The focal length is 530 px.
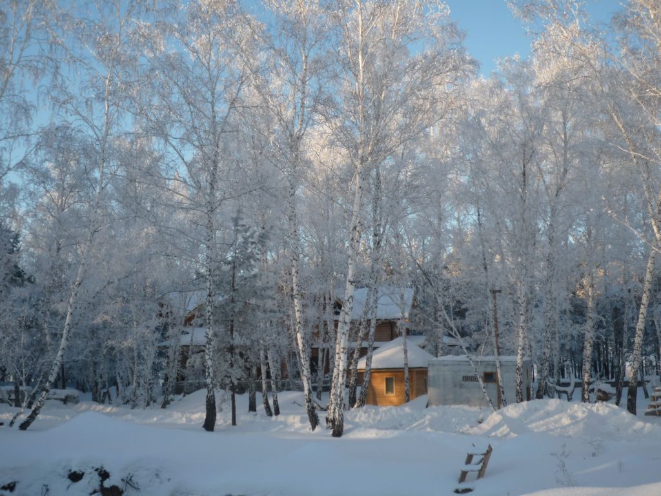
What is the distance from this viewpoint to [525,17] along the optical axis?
15.8 metres

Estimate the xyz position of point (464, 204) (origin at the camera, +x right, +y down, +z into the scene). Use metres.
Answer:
(5.20, -1.69, 20.61)

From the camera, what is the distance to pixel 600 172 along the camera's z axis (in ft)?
71.8

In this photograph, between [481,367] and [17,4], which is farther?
[481,367]

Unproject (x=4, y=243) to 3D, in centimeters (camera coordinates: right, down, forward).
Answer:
(-1088, -16, 1769)

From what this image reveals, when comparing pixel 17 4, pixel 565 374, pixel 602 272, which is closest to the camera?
pixel 17 4

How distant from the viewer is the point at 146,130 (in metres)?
15.8

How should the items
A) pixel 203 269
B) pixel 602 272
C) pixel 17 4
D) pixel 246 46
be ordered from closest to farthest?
pixel 17 4 → pixel 246 46 → pixel 203 269 → pixel 602 272

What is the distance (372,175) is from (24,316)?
1914cm

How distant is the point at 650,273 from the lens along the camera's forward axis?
16.0 meters

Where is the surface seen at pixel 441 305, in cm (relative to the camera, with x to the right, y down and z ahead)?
(335, 175, 1606)

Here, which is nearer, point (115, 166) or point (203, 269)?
point (115, 166)

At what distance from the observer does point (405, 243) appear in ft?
64.8

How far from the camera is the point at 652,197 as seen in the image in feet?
49.3

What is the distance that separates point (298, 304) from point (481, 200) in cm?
798

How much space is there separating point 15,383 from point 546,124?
27182 mm

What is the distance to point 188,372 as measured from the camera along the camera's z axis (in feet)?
83.7

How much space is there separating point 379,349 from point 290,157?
629 inches

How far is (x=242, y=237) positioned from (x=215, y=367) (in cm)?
475

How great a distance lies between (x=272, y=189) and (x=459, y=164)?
7.86 m

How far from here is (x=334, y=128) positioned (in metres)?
15.6

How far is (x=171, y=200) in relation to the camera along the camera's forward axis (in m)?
22.5

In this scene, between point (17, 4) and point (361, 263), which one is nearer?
point (17, 4)
